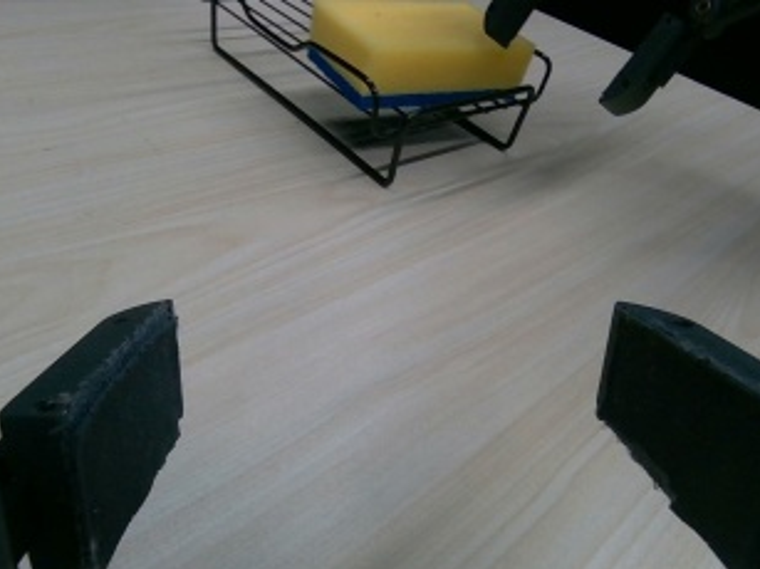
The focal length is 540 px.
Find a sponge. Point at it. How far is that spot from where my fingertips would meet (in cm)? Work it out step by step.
Where the fingertips would meet: pixel (393, 327), depth ≈ 11.2 cm
Sponge: pixel (419, 45), depth ≈ 26.9 cm
Ahead = object depth - fingertip depth = 26.9 - 11.2 = 15.7 cm
Right of the fingertips ≈ 2.9 cm
Down from the fingertips ≈ -13.3 cm
Total distance = √(ahead² + right² + down²) = √(15.7² + 2.9² + (-13.3)²) = 20.8 cm
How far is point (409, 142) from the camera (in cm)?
33.6
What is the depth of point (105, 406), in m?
0.071
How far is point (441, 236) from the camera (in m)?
0.271
